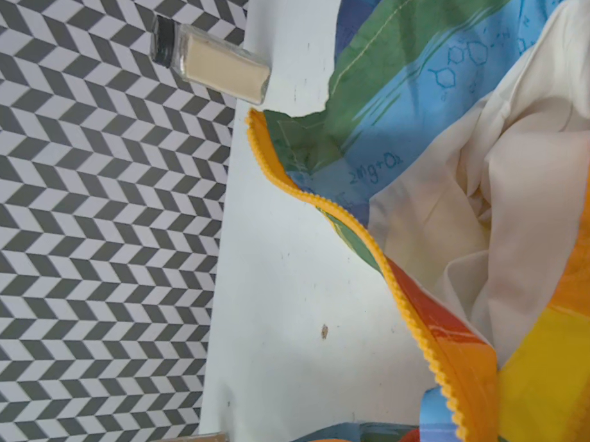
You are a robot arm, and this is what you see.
Camera distance of the spot at (55, 197) (centimeters)? Leave out the unit. 66.0
Which sits closer to the camera, the spot at (66, 343) or the spot at (444, 23), in this frame? spot at (444, 23)
Distance from camera to the spot at (68, 303): does it exceed 100 cm? no
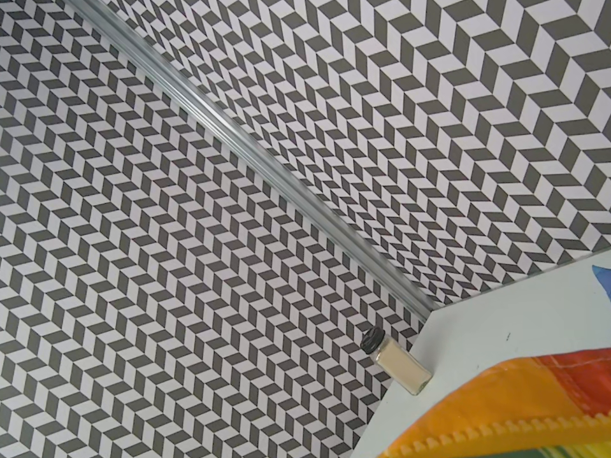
Camera distance of the spot at (246, 133) (centimeters)? Leave out the unit. 81.1
Which sits closer to the camera, the spot at (9, 35) or the spot at (466, 391), in this frame? spot at (466, 391)
Distance from camera to the spot at (438, 193): does it exceed 80 cm? no
